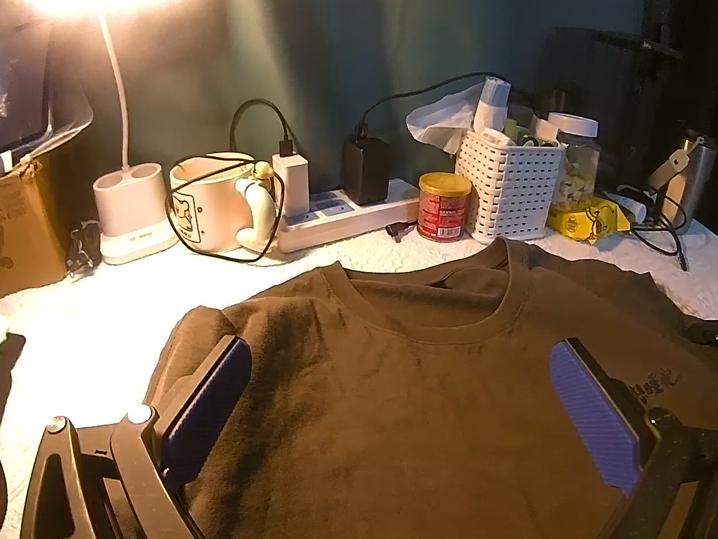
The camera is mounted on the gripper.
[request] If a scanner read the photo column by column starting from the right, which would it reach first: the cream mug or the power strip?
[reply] the power strip
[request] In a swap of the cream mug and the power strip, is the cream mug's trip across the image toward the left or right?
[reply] right
